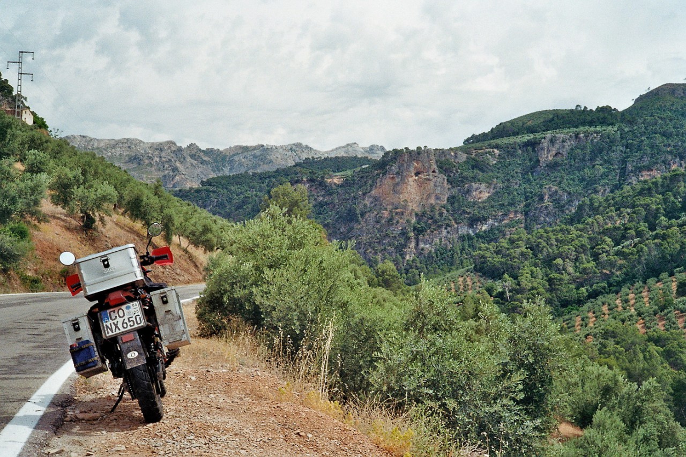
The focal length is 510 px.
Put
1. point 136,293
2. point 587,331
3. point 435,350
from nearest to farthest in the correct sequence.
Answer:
point 136,293 → point 435,350 → point 587,331

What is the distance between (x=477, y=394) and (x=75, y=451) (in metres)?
10.7

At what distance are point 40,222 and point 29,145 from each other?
12.6m

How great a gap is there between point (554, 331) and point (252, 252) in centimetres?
1114

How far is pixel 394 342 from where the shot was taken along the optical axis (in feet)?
42.3

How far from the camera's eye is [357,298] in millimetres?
14430

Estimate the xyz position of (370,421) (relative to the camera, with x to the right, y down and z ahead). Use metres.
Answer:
(0.36, 2.52, 6.65)

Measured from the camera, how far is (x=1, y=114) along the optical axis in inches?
1367

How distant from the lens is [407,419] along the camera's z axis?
798cm

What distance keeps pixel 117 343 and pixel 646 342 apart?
7240 centimetres

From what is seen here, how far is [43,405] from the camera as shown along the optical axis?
17.3ft

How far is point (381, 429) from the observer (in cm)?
605

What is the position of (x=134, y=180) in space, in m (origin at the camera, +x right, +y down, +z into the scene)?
(-20.82, -4.81, 50.91)

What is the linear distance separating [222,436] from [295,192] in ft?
214

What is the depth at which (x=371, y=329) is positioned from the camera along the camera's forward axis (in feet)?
44.5

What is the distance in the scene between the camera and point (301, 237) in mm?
14961

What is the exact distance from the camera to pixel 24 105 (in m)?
71.8

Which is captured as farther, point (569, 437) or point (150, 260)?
point (569, 437)

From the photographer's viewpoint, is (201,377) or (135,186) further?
(135,186)

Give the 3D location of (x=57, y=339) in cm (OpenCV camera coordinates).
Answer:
(-548, 213, 979)

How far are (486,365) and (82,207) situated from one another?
29561mm

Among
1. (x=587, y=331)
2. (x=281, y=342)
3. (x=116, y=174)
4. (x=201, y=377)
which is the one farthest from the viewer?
(x=587, y=331)
